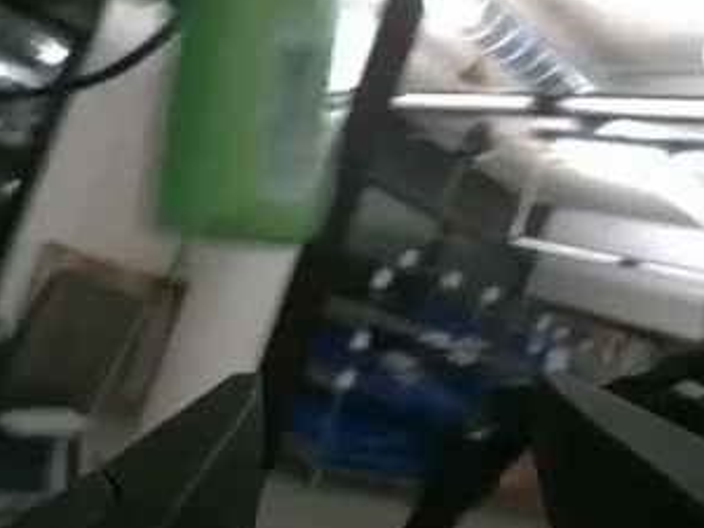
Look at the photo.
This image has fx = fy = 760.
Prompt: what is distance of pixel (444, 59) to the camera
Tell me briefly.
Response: Roughly 3.50 m from the viewpoint.

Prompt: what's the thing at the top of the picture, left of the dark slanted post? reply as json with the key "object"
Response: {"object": "blurry green box-like item"}

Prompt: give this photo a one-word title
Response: workshop

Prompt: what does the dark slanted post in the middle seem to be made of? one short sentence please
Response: it looks like it's made of metal.

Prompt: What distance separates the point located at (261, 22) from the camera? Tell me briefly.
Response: Looks like 0.13 m.

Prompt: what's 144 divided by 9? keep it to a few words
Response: it's 16

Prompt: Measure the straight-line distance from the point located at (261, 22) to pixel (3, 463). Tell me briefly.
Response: approx 2.41 m

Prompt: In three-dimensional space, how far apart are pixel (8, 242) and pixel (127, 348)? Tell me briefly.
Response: About 2.40 m apart.

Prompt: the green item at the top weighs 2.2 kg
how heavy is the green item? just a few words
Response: 2.2 kg

